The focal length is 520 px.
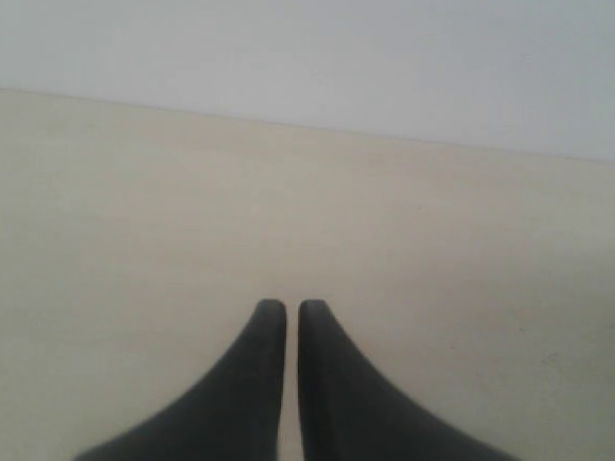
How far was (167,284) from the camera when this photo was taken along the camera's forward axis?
0.411m

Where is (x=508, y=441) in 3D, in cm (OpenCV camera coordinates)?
(12.3, 12.9, 32.8)

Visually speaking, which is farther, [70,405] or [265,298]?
[265,298]

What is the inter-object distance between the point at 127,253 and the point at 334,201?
0.213 meters

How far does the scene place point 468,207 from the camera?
22.21 inches

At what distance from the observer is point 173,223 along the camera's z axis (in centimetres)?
48.2

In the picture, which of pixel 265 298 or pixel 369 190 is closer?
pixel 265 298

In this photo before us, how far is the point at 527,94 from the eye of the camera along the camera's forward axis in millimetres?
665

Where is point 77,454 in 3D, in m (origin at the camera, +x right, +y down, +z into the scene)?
(-0.126, 0.123, 0.291)

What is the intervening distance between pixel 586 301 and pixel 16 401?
43.4cm

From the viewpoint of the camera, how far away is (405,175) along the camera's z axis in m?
0.611

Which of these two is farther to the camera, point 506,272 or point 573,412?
point 506,272

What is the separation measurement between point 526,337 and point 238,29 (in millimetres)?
476

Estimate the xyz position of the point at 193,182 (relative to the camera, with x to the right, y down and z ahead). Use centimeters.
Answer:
(-12.0, -5.0, 54.6)

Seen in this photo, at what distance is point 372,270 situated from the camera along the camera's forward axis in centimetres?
45.2

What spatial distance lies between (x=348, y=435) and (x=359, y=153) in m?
0.606

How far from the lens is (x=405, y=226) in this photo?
51.7 centimetres

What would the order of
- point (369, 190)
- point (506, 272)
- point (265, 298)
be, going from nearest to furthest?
point (265, 298), point (506, 272), point (369, 190)

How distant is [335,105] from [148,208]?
307 millimetres

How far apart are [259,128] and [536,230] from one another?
0.355 meters

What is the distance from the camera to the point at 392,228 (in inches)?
20.12

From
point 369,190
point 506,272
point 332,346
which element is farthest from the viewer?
point 369,190

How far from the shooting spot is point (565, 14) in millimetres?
605
